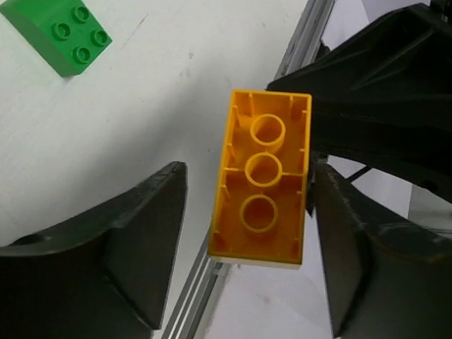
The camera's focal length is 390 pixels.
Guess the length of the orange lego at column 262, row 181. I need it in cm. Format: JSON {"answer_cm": 6.4}
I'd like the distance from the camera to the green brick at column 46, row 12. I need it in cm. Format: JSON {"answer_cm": 20.1}
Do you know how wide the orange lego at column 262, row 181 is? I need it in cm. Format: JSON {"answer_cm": 3.2}
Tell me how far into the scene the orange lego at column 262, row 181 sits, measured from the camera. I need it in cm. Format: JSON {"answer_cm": 14.8}
